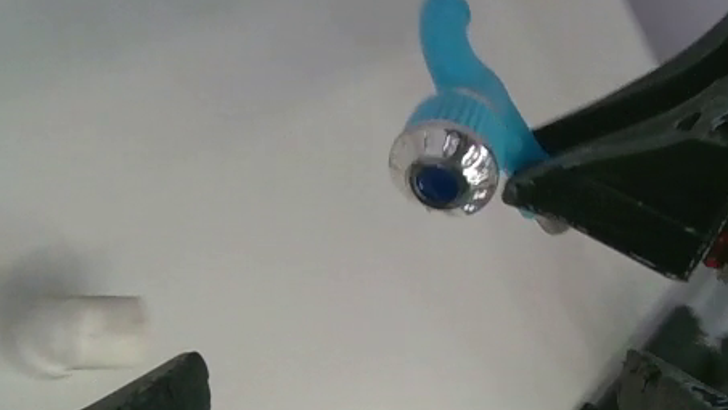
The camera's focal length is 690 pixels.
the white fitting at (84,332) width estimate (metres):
0.033
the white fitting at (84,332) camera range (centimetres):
29.9
